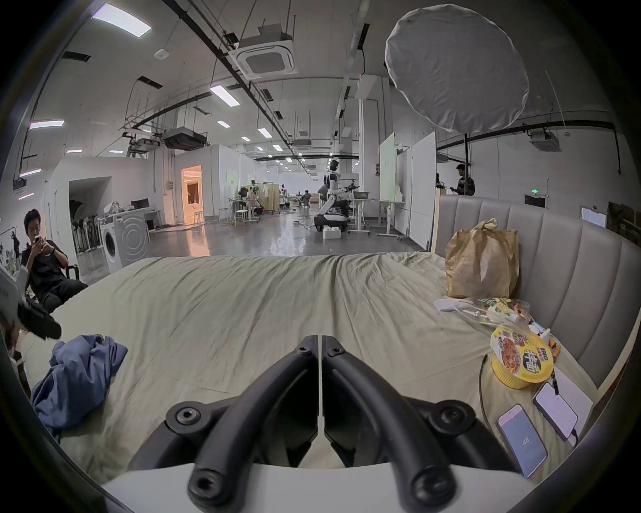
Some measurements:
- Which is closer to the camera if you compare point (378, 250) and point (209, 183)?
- point (378, 250)
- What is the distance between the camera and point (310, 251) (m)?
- 2.85 m
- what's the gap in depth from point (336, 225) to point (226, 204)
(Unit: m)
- 2.57 m
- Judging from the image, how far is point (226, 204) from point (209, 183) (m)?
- 1.09 m
